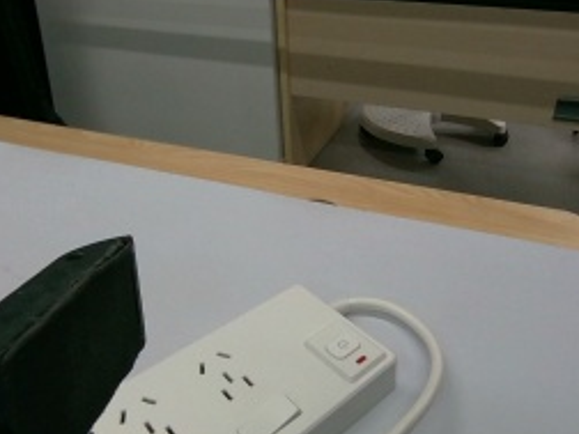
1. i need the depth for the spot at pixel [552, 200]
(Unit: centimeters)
Looks like 153.5cm.
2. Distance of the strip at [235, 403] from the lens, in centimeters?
24.6cm, roughly.
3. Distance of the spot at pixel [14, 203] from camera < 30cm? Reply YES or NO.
NO
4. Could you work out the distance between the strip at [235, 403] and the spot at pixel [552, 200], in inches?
Looks like 61.5in.
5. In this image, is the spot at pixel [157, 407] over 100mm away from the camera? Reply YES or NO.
YES
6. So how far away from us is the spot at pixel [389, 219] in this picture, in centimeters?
Roughly 42.1cm.
